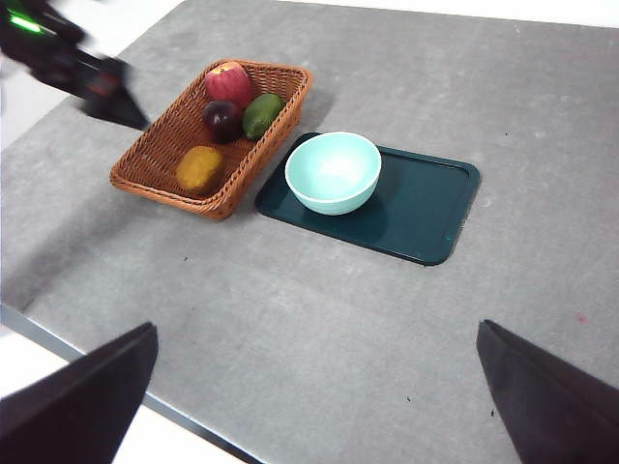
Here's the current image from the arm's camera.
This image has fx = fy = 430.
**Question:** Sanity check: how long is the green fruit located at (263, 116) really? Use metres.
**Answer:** The length of the green fruit located at (263, 116) is about 0.075 metres.

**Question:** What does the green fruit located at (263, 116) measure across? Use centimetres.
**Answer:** The breadth of the green fruit located at (263, 116) is about 4.3 centimetres.

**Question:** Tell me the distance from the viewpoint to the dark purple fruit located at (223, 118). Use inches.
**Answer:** From the lens, the dark purple fruit located at (223, 118) is about 24.8 inches away.

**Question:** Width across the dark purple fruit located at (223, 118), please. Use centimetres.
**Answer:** To grasp the dark purple fruit located at (223, 118), the gripper must open about 5.3 centimetres.

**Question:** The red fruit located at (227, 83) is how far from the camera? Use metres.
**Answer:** Measured from the camera, the red fruit located at (227, 83) is 0.661 metres away.

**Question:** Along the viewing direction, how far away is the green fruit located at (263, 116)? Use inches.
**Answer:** The green fruit located at (263, 116) appears at a camera distance of 24.6 inches.

